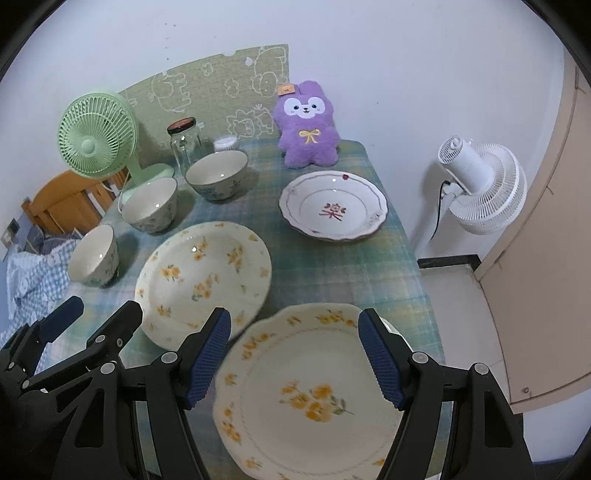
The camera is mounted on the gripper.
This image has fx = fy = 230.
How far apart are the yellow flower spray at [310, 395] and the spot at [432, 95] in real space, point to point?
73.0 cm
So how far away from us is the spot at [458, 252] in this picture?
101.9 cm
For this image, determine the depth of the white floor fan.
42.3 cm
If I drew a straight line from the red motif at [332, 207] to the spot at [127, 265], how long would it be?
39.8 cm
